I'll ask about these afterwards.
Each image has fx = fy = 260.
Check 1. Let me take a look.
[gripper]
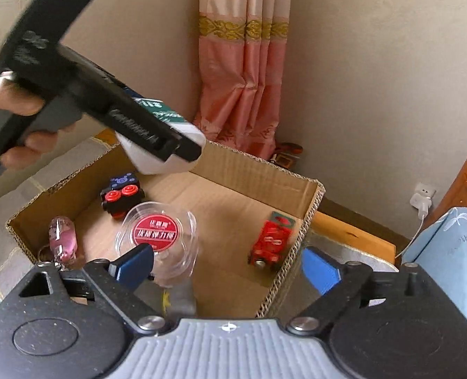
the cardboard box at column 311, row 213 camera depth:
249 millimetres
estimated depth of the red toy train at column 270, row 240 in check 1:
253 millimetres
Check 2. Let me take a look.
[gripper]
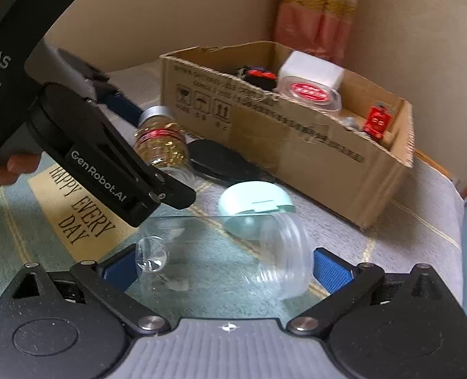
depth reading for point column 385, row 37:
750 millimetres
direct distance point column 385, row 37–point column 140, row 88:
944 millimetres
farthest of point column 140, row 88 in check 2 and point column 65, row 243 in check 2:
point column 140, row 88 in check 2
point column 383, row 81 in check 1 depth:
713 millimetres
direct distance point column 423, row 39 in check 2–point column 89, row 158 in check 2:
1101 millimetres
